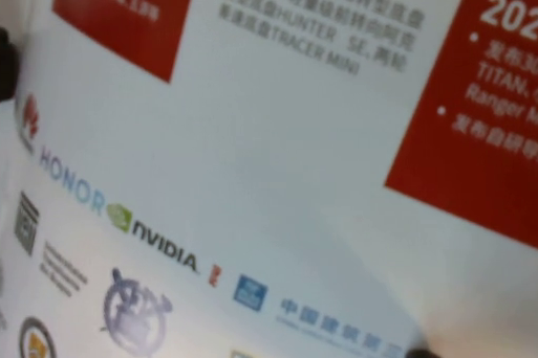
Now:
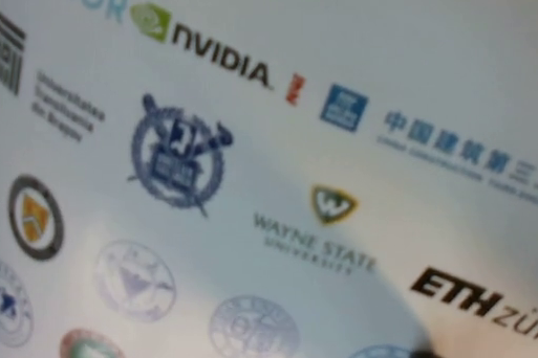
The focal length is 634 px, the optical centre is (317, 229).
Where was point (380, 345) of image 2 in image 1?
out of view
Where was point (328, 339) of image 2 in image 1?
out of view
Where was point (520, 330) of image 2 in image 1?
out of view
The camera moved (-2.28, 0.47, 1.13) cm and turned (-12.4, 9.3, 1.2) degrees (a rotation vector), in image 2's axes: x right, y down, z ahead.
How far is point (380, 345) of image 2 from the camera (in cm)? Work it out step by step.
Same point in image 1: out of view, so can't triangulate
Depth by eye ≈ 12.0 cm
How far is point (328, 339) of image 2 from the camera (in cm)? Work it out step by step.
Same point in image 1: out of view, so can't triangulate
Depth by eye ≈ 12.2 cm
